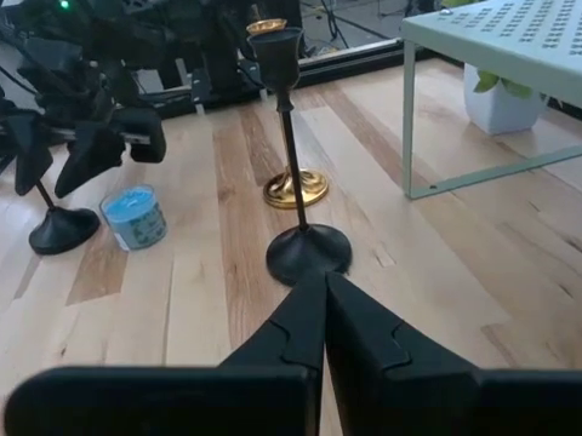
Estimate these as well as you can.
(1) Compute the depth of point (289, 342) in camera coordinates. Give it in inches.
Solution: Approximately 2.6 in.
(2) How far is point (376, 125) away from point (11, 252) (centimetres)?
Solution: Approximately 43.0 cm.
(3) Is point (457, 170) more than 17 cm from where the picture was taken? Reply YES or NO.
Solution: YES.
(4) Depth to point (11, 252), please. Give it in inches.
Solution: Approximately 15.4 in.
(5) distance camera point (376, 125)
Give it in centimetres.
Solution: Approximately 49.9 cm.
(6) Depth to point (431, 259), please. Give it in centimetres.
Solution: Approximately 29.5 cm.
